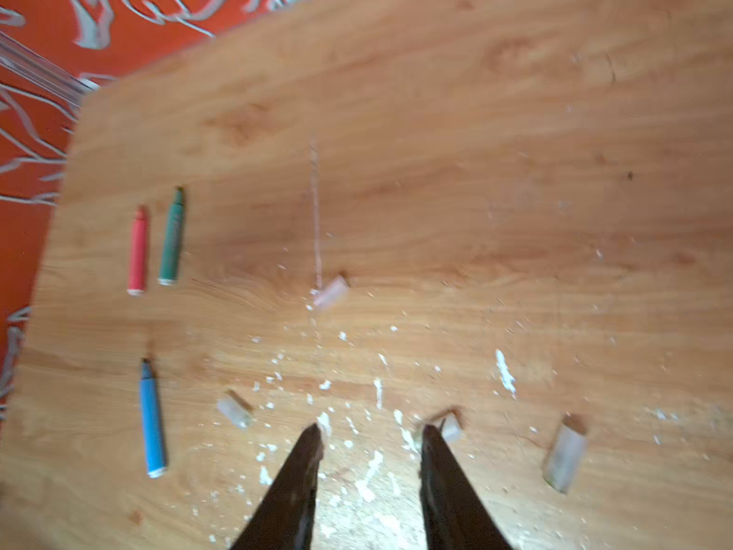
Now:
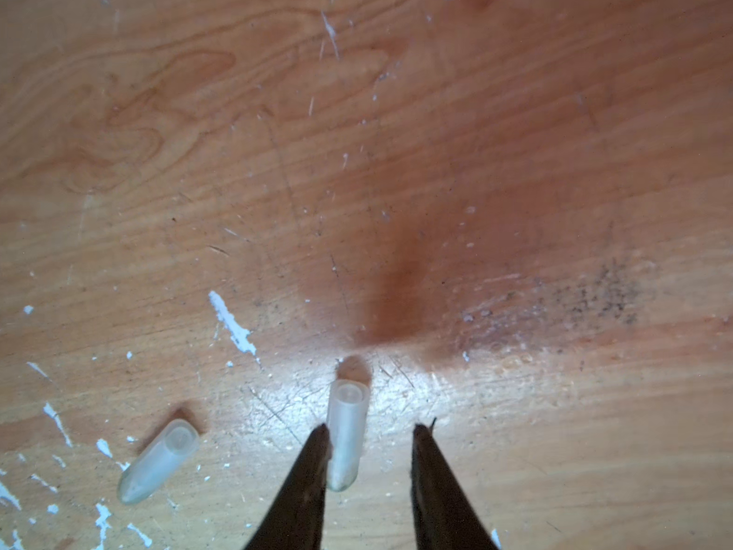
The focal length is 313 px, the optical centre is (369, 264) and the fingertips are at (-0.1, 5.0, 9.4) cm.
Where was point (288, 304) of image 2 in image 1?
[543, 371]
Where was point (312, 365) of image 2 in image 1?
[548, 411]
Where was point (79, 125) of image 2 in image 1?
[459, 259]
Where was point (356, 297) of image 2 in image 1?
[586, 380]
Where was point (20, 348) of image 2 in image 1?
[379, 345]
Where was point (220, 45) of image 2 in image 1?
[540, 246]
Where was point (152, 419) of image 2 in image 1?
[434, 409]
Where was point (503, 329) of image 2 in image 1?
[687, 431]
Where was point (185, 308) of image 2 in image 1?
[479, 354]
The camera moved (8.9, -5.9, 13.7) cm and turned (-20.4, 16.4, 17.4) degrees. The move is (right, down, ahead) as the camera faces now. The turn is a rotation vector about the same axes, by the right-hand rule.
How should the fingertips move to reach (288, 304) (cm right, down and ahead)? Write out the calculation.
Match in image 1: (543, 371)
Lens distortion: small
Corrected for the turn = (543, 371) rotated by (20.4, -16.4, -17.4) degrees = (441, 215)
Parallax in x = 441 - 288 = 153 px
Pixels from centre = 441 - 369 = 72 px
Depth = (focal length × move right - pixels from centre × move ahead) / parallax = (313 × 8.9 - 72 × 13.7) / 153 = (2785.7 - 986.4) / 153 = 1799.3 / 153 = 11.8 cm
Right of the camera = (x - centre x) × depth / focal length = (288 - 369) × 11.8 / 313 = -3.1 cm
Down from the camera = (y - centre y) × depth / focal length = (304 - 264) × 11.8 / 313 = 1.5 cm
From the fingertips = (right, down, depth) - fingertips = (-3.1, 1.5, 11.8) - (-0.1, 5.0, 9.4) = (-3.0, -3.5, 2.4) cm
Would closing now pinch that exact spot? no
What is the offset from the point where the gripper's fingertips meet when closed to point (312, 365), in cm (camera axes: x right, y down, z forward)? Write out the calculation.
Match in image 1: (548, 411)
Lens distortion: small
Corrected for the turn = (548, 411) rotated by (20.4, -16.4, -17.4) degrees = (450, 246)
Parallax in x = 450 - 312 = 138 px
Pixels from centre = 450 - 369 = 81 px
Depth = (focal length × move right - pixels from centre × move ahead) / parallax = (313 × 8.9 - 81 × 13.7) / 138 = (2785.7 - 1109.7) / 138 = 1676 / 138 = 12.1 cm
Right of the camera ≈ -2.2 cm
Down from the camera ≈ 3.7 cm
From the fingertips = (right, down, depth) - fingertips = (-2.2, 3.7, 12.1) - (-0.1, 5.0, 9.4) = (-2.1, -1.3, 2.7) cm
Would closing now pinch that exact spot? no
